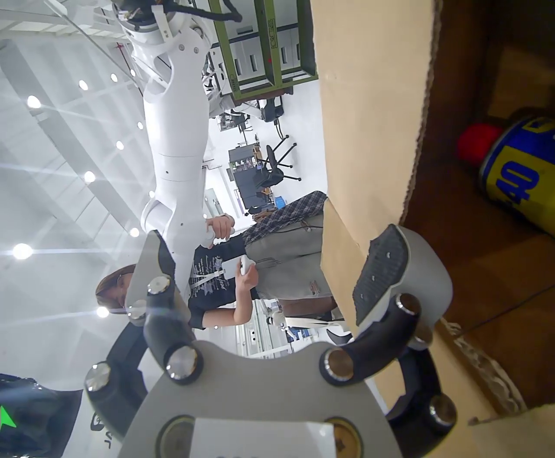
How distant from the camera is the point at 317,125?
2100 mm

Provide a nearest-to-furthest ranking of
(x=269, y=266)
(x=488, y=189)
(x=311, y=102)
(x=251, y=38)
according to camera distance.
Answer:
(x=488, y=189) < (x=269, y=266) < (x=251, y=38) < (x=311, y=102)

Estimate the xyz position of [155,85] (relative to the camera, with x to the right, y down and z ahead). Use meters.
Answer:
(-0.155, -0.190, 0.277)

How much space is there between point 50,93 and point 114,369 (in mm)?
5623

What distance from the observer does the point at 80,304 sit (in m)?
3.590

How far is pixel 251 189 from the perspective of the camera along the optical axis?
4.131 metres

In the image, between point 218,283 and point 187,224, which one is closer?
point 187,224

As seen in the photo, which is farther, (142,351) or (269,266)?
(269,266)

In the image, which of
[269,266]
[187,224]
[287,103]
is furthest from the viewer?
[287,103]

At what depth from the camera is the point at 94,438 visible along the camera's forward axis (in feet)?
0.911

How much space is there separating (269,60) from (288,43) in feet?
1.085

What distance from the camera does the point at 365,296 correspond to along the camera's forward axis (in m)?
0.088

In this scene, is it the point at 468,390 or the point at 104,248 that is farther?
the point at 104,248

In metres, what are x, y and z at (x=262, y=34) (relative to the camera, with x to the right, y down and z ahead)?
(-0.028, -1.250, 1.305)

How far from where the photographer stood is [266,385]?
5.3cm

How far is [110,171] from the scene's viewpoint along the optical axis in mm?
4440

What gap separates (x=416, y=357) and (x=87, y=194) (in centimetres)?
539.7

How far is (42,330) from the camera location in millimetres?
2909

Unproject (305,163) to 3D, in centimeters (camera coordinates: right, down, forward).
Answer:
(51.9, -82.8, 287.3)

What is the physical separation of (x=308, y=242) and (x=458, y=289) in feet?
2.241

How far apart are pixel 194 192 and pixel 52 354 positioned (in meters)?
4.551

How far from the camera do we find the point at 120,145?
475.5 centimetres

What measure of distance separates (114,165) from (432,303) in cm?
584.1
